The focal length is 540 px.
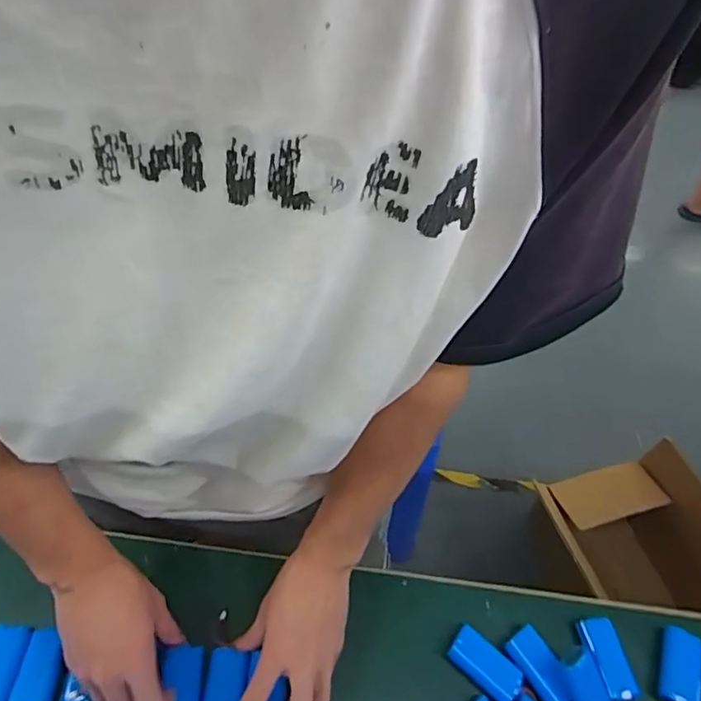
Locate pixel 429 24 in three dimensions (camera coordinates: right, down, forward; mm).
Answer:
(27, -111, 176)

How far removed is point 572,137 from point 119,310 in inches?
8.85

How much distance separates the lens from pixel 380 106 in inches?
7.62

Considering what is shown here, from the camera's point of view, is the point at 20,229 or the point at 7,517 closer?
the point at 20,229

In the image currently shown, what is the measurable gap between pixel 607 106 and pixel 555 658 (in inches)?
20.85

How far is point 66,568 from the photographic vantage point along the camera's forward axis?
1.414 feet

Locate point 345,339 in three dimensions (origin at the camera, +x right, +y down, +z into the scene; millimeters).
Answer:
(-3, -7, 290)

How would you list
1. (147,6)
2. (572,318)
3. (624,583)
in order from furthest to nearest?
1. (624,583)
2. (572,318)
3. (147,6)

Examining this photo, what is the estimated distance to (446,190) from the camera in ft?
0.730

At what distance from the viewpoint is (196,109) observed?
18.9cm

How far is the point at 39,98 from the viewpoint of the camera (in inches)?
7.01

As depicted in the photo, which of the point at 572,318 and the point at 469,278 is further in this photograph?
the point at 572,318

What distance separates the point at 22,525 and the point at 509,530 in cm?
121.2

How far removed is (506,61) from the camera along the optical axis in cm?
19.9

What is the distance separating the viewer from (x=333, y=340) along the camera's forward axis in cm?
29.1

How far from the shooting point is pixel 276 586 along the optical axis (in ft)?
1.662

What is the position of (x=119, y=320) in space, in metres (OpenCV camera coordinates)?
(-0.119, -0.016, 0.275)

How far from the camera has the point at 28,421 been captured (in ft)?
1.045

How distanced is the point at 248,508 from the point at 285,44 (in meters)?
0.419

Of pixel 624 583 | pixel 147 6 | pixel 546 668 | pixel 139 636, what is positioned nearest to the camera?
pixel 147 6

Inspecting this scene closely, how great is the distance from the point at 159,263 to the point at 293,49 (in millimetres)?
121

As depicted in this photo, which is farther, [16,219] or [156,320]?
[156,320]
